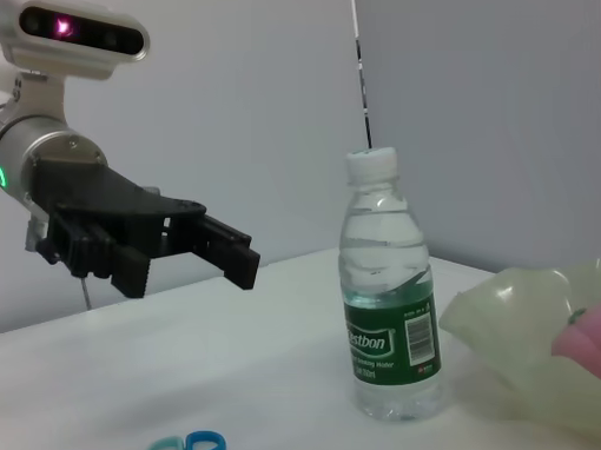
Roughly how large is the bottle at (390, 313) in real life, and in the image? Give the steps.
True size ≈ 17.8 cm
Endpoints: (370, 150), (403, 420)
Size in the image = √((403 - 370)² + (420 - 150)²) = 272 px
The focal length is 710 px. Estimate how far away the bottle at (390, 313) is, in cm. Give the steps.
Depth = focal length · true size / size in the image = 710 · 17.8 / 272 = 46.5 cm
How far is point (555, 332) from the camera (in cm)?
53.7
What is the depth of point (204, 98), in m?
0.880
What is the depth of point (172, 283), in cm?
91.8
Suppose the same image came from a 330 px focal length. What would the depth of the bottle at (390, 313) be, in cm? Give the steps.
Depth = focal length · true size / size in the image = 330 · 17.8 / 272 = 21.6 cm
